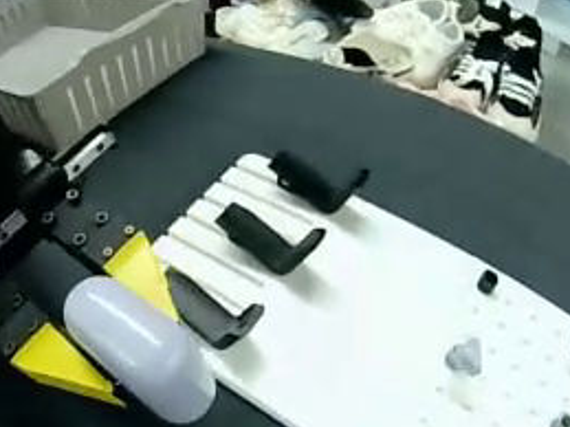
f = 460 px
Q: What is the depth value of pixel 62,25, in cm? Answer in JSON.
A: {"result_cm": 59.9}
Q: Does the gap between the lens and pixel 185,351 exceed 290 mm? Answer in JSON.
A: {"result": false}
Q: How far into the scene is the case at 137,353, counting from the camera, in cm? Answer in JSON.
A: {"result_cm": 11.6}
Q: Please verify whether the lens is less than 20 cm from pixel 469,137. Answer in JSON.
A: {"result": false}
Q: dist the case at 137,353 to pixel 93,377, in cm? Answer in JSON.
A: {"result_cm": 2.6}
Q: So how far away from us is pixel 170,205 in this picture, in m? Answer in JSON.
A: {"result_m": 0.336}
